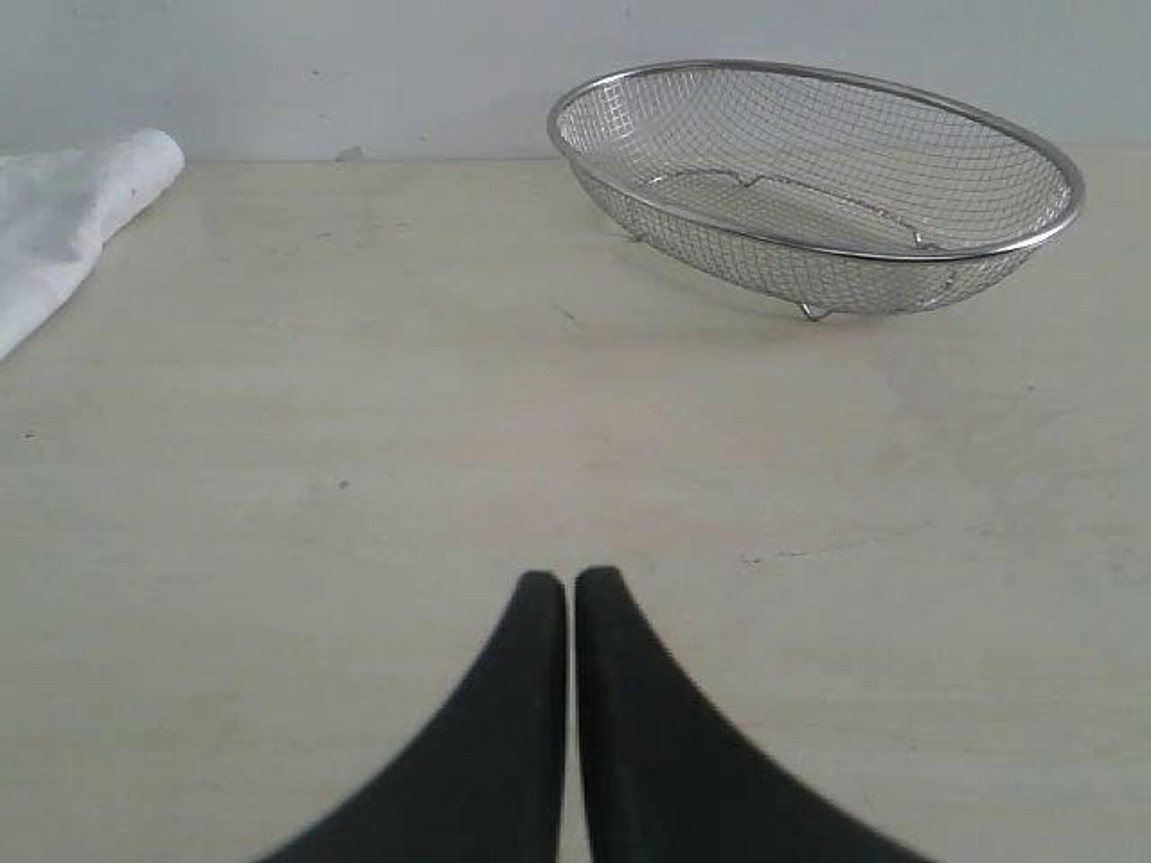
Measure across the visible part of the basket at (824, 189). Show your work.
Real size: about 28.2 cm
Opposite edges: (550, 137), (1047, 241)
Size in the image = sqrt((1047 - 550)^2 + (241 - 137)^2) = 508 px
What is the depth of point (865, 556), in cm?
34.8
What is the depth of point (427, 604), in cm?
33.4
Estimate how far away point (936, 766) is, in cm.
27.8
